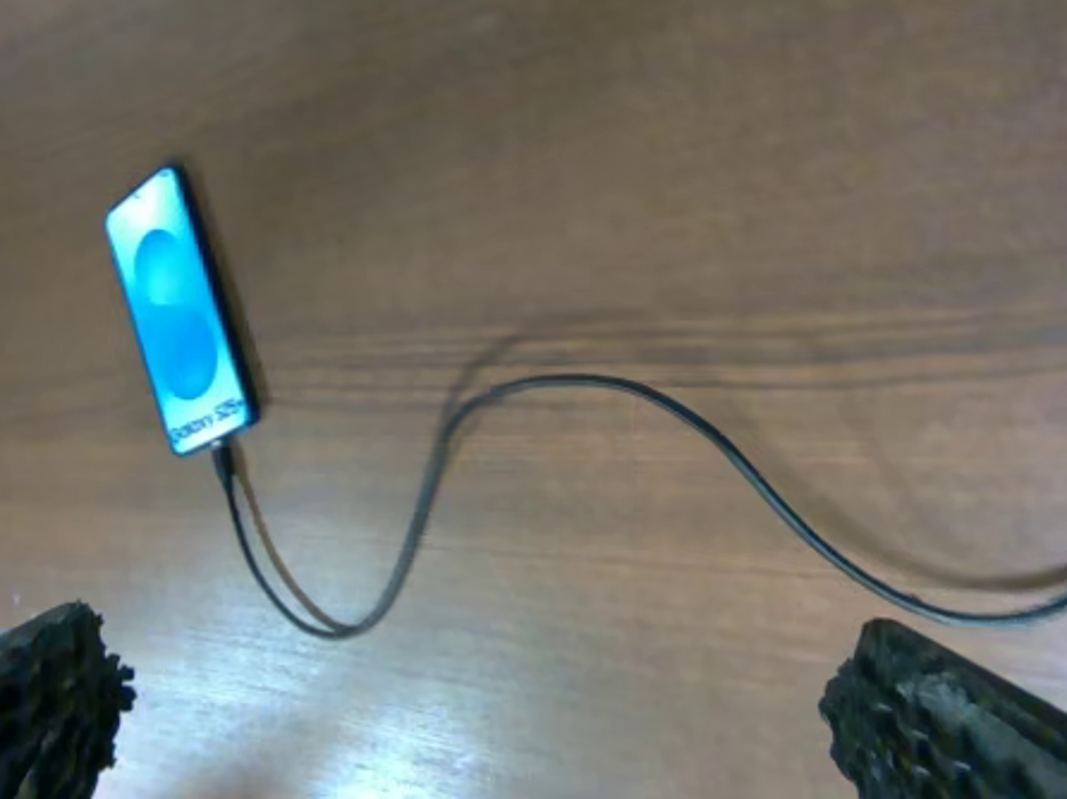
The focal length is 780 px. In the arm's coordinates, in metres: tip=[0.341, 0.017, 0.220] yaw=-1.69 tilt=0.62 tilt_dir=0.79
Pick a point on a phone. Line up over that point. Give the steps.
Phone: pixel (180, 312)
Going straight down, the gripper lands at: (784, 426)
Gap right in the image ≈ -0.329 m
Gap up in the image ≈ 0.043 m
Image right, in the arm's axes = (cos(yaw), sin(yaw)) = (cos(-1.69), sin(-1.69)) = (-0.119, -0.993)
Image up, in the arm's axes = (-sin(yaw), cos(yaw)) = (0.993, -0.119)
Move = gap right × image right + gap up × image up = -0.329 × (-0.119, -0.993) + 0.043 × (0.993, -0.119) = (0.082, 0.322) m
Goal = tip + move = (0.341, 0.017) + (0.082, 0.322) = (0.423, 0.339) m
Distance to move = √(0.082² + 0.322²) = 0.332 m
Lined up before the move (within 0.02 m)? 0.332 ≥ 0.02, so no
